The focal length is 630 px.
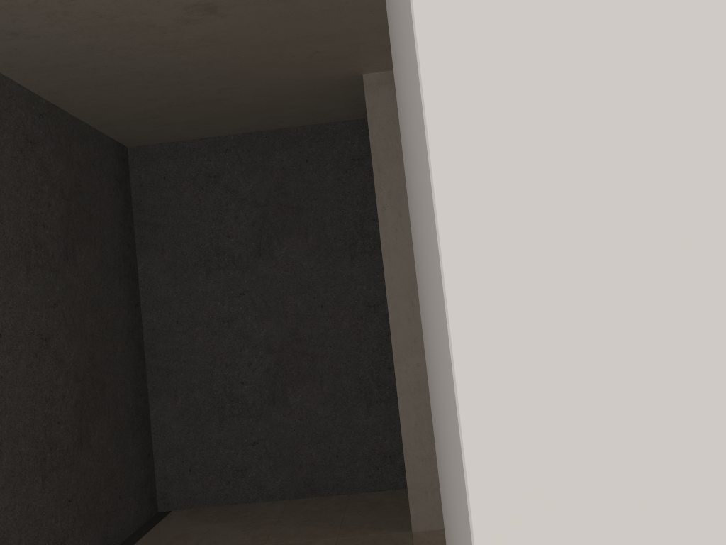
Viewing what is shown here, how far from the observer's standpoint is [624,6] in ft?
1.44

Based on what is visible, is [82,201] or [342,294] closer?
[82,201]

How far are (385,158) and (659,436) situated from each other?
3.13 meters

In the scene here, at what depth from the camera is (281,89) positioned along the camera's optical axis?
3.59 meters

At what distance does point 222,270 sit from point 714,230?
4.05 metres

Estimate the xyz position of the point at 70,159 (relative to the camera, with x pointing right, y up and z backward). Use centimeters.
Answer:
(-166, 64, -357)

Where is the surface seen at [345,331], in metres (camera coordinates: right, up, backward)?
(-0.12, -0.40, -4.22)

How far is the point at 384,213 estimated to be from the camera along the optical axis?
3.44m

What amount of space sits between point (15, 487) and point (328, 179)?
2.54m

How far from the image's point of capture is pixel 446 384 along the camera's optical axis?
1.72ft

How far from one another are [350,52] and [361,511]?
2.61 m

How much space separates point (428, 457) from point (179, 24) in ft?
8.00

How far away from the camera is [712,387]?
422mm

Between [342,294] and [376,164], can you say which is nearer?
[376,164]

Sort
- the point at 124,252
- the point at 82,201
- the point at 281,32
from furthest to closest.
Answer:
the point at 124,252 → the point at 82,201 → the point at 281,32

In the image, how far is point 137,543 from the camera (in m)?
3.63

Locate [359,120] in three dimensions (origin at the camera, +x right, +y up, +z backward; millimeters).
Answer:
(-27, 1039, -4294)

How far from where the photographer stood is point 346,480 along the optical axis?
4.17 m

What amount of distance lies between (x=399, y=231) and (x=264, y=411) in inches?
64.7

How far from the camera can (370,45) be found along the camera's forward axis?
10.3ft

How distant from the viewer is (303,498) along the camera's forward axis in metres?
4.17

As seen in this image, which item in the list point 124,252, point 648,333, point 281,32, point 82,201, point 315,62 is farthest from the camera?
point 124,252

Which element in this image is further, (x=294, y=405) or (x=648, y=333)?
(x=294, y=405)
